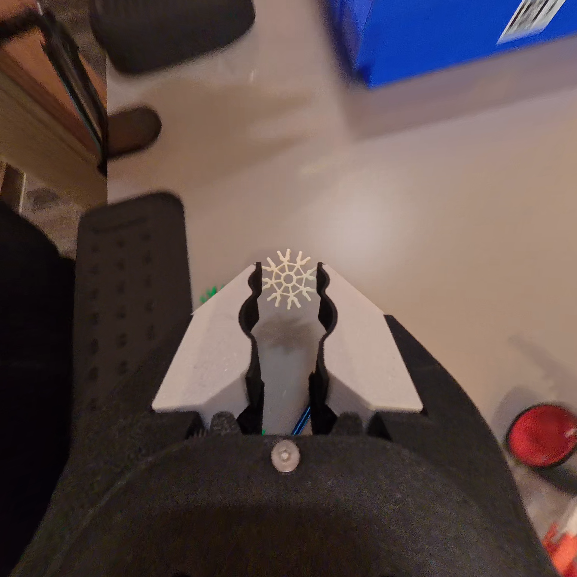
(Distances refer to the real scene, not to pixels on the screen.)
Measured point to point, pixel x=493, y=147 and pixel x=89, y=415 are 15.5 inches apart.
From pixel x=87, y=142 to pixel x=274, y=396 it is 21.7 inches.
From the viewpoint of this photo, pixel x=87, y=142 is 17.1 inches away.
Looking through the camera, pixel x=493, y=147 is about 8.4 inches away.
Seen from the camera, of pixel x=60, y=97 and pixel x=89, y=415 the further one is pixel x=60, y=97.
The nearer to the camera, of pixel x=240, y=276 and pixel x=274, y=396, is pixel x=240, y=276.
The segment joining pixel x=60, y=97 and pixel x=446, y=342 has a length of 24.1 inches.
